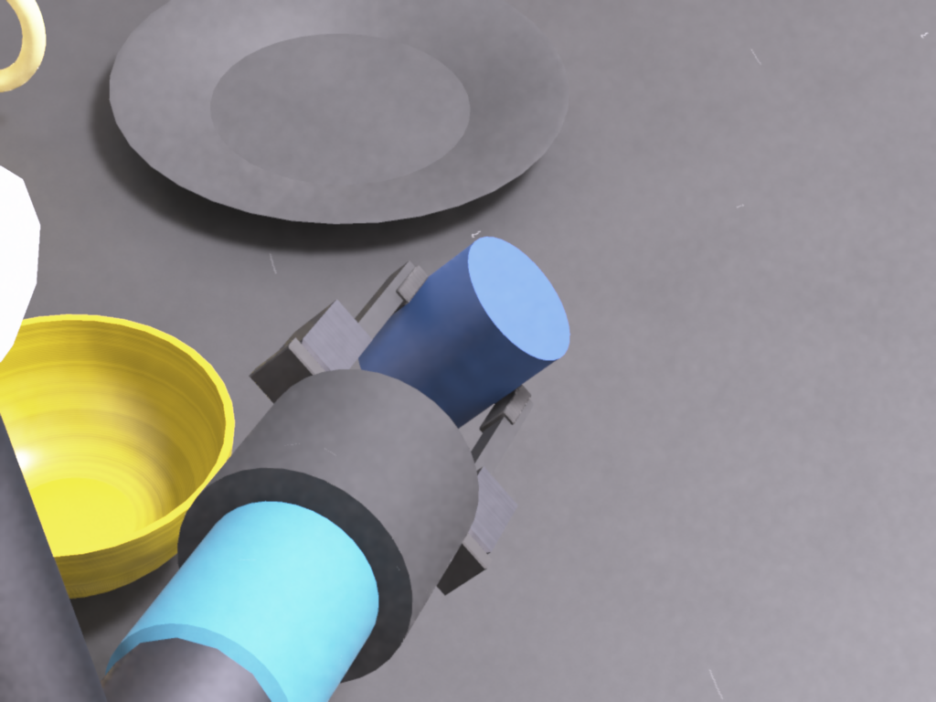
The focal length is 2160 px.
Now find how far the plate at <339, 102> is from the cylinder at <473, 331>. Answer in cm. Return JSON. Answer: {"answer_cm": 34.0}
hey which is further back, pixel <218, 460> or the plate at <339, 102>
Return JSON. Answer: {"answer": "plate at <339, 102>"}
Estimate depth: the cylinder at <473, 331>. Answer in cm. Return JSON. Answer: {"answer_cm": 69.8}
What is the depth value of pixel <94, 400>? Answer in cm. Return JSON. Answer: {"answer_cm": 83.1}
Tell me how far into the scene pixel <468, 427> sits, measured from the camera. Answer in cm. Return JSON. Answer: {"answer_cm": 85.9}
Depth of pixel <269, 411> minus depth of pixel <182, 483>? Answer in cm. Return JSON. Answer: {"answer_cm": -17.7}
